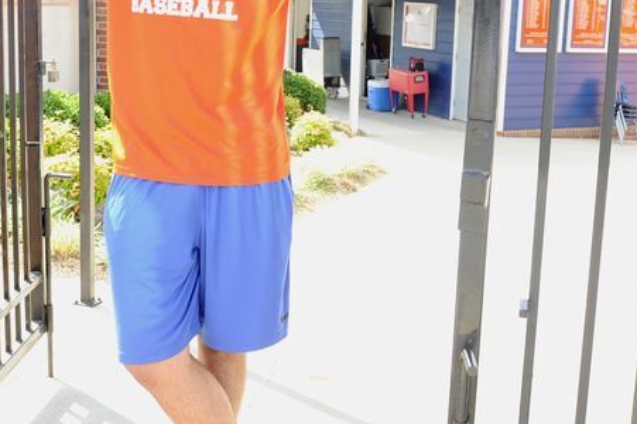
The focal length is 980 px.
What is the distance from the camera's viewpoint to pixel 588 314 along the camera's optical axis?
2.30m

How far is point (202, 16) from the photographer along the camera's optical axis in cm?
249

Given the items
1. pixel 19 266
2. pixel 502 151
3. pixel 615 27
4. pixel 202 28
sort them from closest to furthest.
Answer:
pixel 615 27
pixel 202 28
pixel 19 266
pixel 502 151

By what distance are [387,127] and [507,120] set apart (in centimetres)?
172

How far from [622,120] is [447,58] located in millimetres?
3265

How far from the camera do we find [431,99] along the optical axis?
616 inches

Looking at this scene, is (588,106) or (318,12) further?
(318,12)

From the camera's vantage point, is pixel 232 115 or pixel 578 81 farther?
pixel 578 81

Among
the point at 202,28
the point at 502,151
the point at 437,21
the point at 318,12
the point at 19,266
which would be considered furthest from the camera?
the point at 318,12

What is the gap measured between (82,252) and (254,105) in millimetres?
2664

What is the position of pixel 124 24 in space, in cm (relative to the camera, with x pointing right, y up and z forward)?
(-51, 50, 256)

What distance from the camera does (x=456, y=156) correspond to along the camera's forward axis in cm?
1136

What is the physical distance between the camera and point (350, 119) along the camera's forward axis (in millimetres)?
12849

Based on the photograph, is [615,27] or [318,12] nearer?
[615,27]

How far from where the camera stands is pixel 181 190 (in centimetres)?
256

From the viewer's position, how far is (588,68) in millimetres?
13480

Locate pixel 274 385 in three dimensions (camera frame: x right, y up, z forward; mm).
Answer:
(-182, -715, 4103)

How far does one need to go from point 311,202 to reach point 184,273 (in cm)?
570

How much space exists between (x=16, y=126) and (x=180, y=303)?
1.48 metres

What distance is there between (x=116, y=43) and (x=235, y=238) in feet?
2.02

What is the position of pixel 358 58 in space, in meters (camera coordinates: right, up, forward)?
(0.55, 2.14, 13.50)

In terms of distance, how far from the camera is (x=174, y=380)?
2655 millimetres

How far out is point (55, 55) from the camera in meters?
14.6
